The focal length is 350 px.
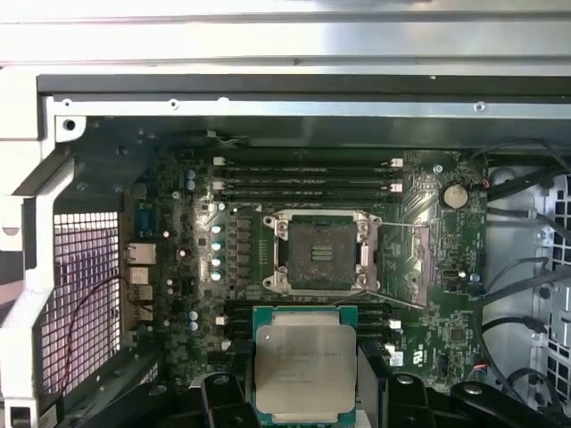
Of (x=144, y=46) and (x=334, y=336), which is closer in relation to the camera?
(x=334, y=336)

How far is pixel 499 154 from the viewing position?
1.046 feet

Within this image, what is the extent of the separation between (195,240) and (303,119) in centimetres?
18.4

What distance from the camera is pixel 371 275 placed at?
30.0 centimetres

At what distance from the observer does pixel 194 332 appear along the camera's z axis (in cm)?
32.0

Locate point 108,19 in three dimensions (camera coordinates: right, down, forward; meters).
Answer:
(-0.167, -0.188, 0.330)

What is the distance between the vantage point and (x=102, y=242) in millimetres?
257

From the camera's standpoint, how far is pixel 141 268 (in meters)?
0.290

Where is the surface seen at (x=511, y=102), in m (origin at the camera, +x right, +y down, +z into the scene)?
(0.102, -0.053, 0.158)

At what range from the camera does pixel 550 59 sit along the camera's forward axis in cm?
32.6

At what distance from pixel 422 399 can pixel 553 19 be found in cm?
38.5

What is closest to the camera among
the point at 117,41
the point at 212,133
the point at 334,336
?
the point at 334,336

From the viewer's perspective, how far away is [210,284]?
1.044 ft

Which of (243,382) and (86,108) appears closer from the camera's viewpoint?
(243,382)

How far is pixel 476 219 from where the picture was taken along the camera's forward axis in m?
0.308

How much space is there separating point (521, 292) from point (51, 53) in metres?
0.493

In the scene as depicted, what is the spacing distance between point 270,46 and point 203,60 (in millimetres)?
65
